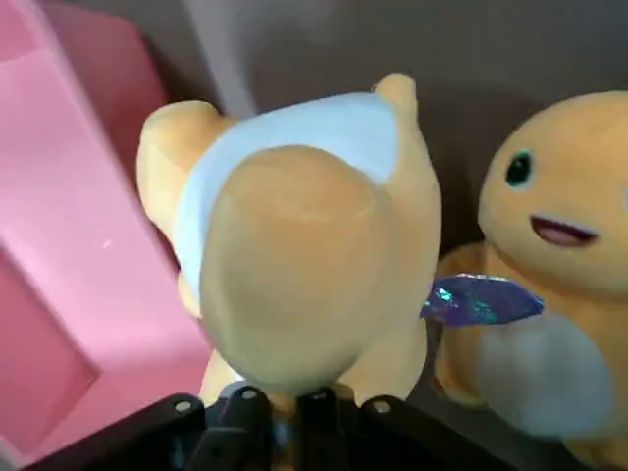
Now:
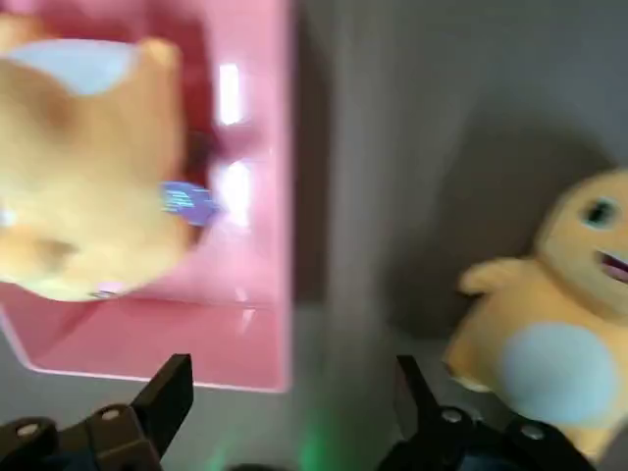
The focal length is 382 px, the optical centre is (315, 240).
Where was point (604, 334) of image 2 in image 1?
[573, 313]
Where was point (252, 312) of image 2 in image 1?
hidden
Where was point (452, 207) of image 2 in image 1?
hidden
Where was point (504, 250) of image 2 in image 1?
[457, 237]
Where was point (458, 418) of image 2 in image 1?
on the gripper
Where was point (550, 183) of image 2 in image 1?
[476, 150]
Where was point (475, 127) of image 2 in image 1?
hidden
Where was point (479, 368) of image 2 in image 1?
[463, 380]
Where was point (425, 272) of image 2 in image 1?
hidden
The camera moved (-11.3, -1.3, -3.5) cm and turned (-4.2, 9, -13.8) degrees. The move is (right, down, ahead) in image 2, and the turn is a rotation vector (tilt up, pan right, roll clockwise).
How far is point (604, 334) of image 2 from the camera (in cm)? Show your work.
Match in image 1: (573, 313)
Lens distortion: small
Corrected for the turn = (573, 313) rotated by (4.2, -9, 13.8) degrees = (472, 327)
Shift in x = 472 − 604 = -132 px
Pixels from centre = 472 − 315 = 157 px
Depth = (focal length × move right − pixels from centre × move ahead) ÷ shift = (382 × (-11.3) − 157 × (-3.5)) ÷ (-132) = (-4316.6 − (-549.5)) ÷ (-132) = -3767.1 ÷ (-132) = 28.5 cm
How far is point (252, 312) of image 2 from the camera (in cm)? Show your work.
Match in image 1: hidden, so can't triangulate
Depth ≈ 41.1 cm
